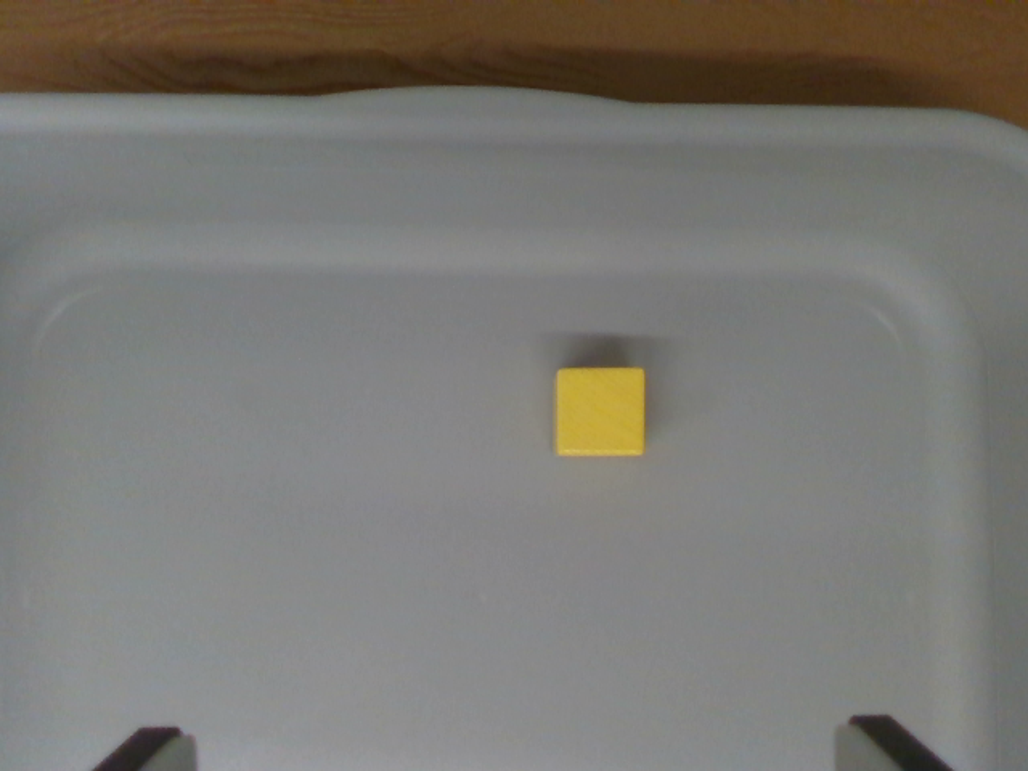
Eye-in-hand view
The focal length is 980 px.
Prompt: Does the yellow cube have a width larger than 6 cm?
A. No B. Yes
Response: A.

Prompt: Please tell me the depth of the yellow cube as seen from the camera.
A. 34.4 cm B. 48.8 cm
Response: B.

